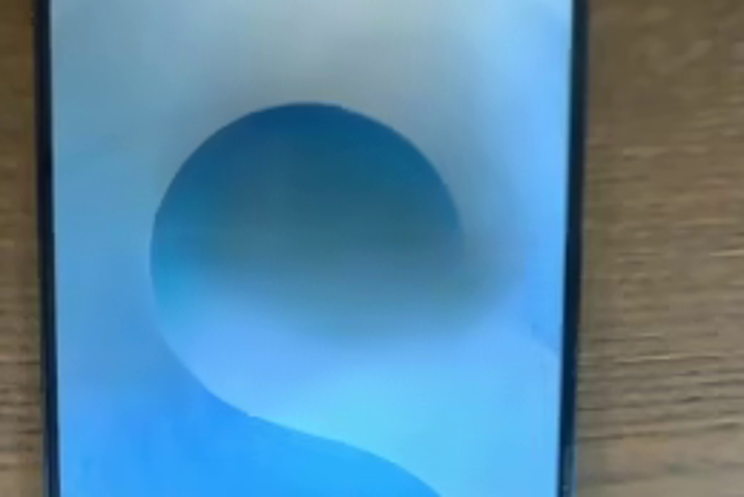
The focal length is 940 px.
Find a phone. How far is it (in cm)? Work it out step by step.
Position in the image: (314, 58)
Edge pixels: (44, 310), (575, 310)
Apparent span = 575 - 44 = 531 px
Real span ~ 7.7 cm
Depth = focal length * real span / apparent span = 940 * 7.7 / 531 = 13.6 cm
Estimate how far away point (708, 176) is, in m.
0.138
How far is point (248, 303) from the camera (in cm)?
13.4
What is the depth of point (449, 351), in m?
0.135
